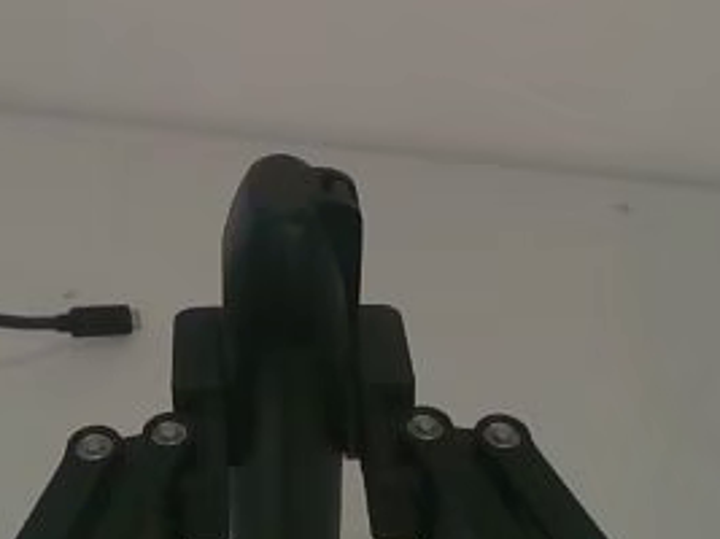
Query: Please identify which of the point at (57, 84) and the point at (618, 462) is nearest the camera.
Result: The point at (618, 462)
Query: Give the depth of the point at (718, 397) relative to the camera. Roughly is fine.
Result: About 420 mm
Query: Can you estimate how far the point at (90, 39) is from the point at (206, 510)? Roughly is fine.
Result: About 470 mm
